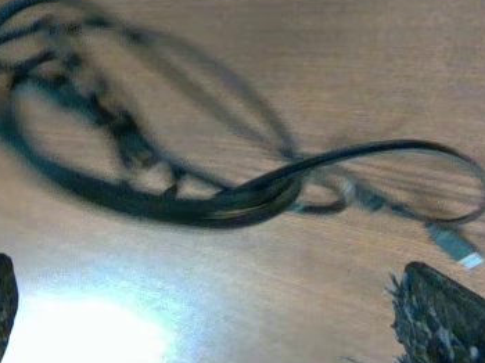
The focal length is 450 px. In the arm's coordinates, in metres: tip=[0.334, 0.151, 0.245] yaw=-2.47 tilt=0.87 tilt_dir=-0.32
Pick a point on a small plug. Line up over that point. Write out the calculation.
Small plug: at (446, 237)
Spot straight below the gripper: (416, 253)
Error right in the picture: about 0.019 m
Error up in the picture: about 0.010 m
Picture right, in the arm's axes = (cos(yaw), sin(yaw)) = (cos(-2.47), sin(-2.47)) = (-0.783, -0.622)
Picture up, in the arm's axes = (-sin(yaw), cos(yaw)) = (0.622, -0.783)
Move = error right * picture right + error up * picture up = 0.019 * (-0.783, -0.622) + 0.010 * (0.622, -0.783) = (-0.009, -0.020) m
New position = tip + move = (0.334, 0.151) + (-0.009, -0.020) = (0.325, 0.131) m
Length of the move = sqrt((-0.009)^2 + (-0.020)^2) = 0.022 m
Lined up before the move (within 0.02 m)? 0.022 >= 0.02, so no
